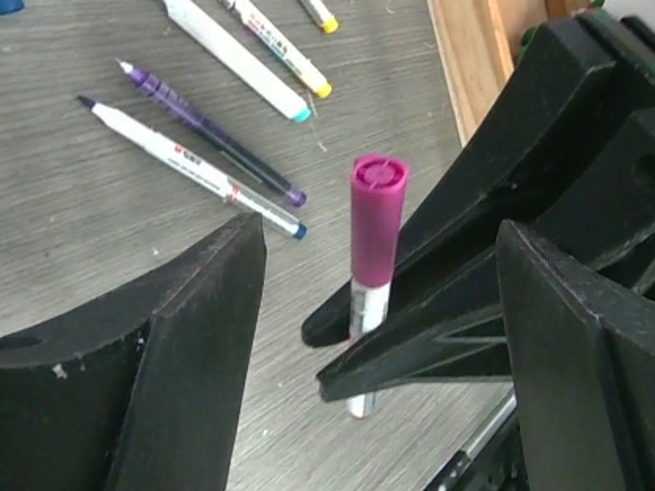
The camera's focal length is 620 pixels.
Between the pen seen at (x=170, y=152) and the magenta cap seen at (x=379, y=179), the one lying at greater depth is the pen.
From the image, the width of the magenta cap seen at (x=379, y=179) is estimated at 0.010m.
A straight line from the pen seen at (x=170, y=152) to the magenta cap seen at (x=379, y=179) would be 0.178m long.
